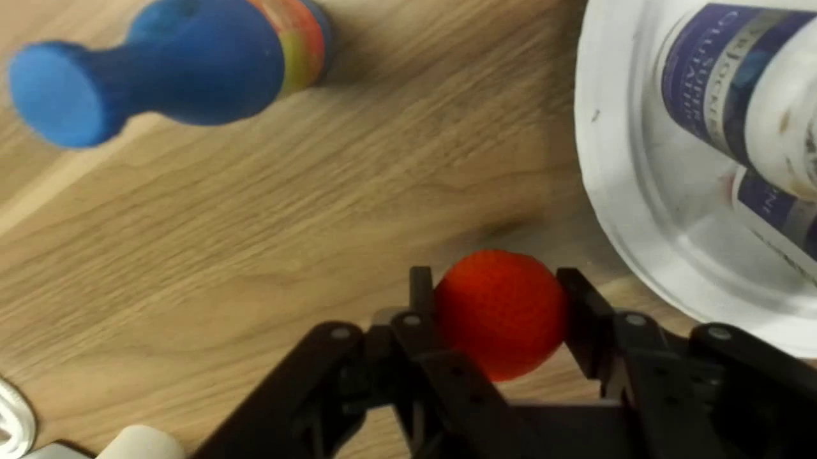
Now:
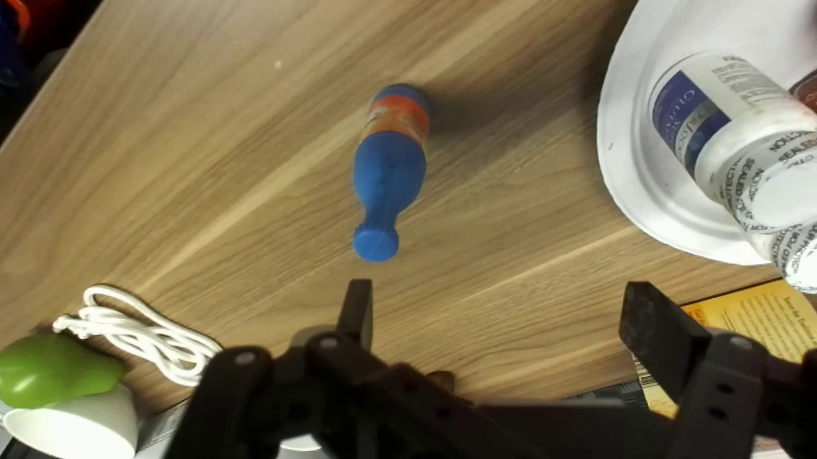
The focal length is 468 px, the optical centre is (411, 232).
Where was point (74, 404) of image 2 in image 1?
out of view
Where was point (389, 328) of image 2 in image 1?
hidden
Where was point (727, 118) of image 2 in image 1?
[810, 14]
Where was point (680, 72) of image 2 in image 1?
[707, 5]
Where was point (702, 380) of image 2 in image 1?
on the gripper
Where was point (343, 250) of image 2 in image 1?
[203, 264]
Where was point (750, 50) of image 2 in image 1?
out of view
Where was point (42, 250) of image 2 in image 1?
out of view
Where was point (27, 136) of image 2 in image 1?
out of view
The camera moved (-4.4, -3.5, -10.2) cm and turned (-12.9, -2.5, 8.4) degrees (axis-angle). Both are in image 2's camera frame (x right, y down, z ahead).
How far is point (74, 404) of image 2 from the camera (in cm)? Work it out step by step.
Same point in image 1: out of view, so can't triangulate
Depth by eye ≈ 43.4 cm
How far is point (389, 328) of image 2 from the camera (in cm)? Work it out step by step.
Same point in image 1: hidden, so can't triangulate
Depth by eye ≈ 39.1 cm
